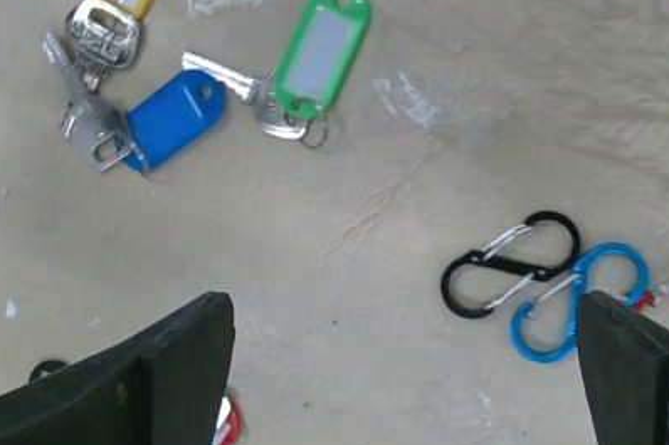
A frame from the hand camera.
If a tool sweeps the green key near column 335, row 20 rightward in the camera image, does the green key near column 335, row 20 get closer to the blue-tagged key near column 185, row 108?
(A) yes
(B) no
Answer: (B) no
If you read the image row by row starting at the bottom edge, which of the blue-tagged key near column 185, row 108 or the green key near column 335, row 20 comes up first?
(A) the green key
(B) the blue-tagged key
Answer: (B) the blue-tagged key
In top-left-origin pixel coordinates, would checking whether the y of the blue-tagged key near column 185, row 108 is below the y of the green key near column 335, row 20 numerically return true?
(A) yes
(B) no
Answer: (B) no
